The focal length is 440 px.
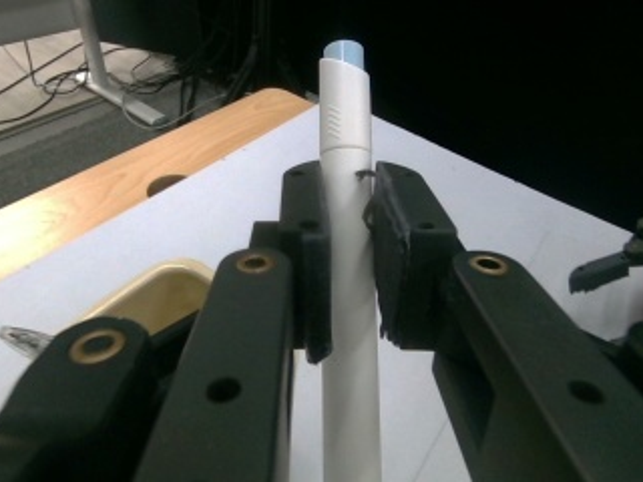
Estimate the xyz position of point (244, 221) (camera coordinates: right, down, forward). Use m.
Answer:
(-0.067, -0.017, 0.378)

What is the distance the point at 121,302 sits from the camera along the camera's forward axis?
7.17 inches

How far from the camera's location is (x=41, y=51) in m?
1.892

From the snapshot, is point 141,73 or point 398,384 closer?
point 398,384

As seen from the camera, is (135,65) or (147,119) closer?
(147,119)

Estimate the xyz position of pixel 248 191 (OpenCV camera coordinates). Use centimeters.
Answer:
(-6.9, -4.6, 40.8)

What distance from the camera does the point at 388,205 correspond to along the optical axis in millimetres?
95

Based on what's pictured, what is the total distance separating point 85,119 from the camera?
159.4cm

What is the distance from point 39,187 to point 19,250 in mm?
1141

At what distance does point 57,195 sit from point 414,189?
0.404 m

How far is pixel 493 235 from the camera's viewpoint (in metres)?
0.408

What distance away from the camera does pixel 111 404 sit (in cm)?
5.2

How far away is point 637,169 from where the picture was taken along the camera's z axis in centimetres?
82.2

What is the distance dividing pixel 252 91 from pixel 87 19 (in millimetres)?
622

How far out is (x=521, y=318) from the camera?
0.216 feet

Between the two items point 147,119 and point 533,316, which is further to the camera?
point 147,119

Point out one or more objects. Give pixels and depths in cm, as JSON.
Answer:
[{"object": "white pen", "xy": [348, 302], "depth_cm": 10.1}]

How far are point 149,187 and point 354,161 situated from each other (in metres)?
0.369
